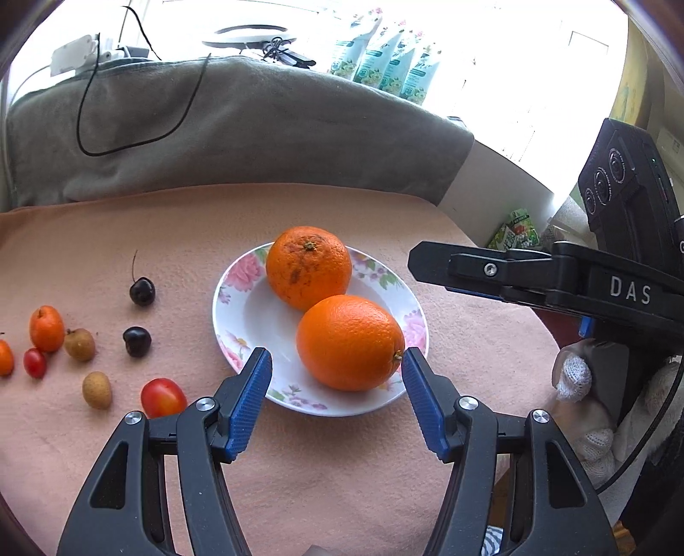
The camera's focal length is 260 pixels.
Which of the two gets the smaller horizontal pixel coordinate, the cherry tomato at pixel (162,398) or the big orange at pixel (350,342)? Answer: the cherry tomato
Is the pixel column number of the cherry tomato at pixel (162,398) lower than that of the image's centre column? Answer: yes
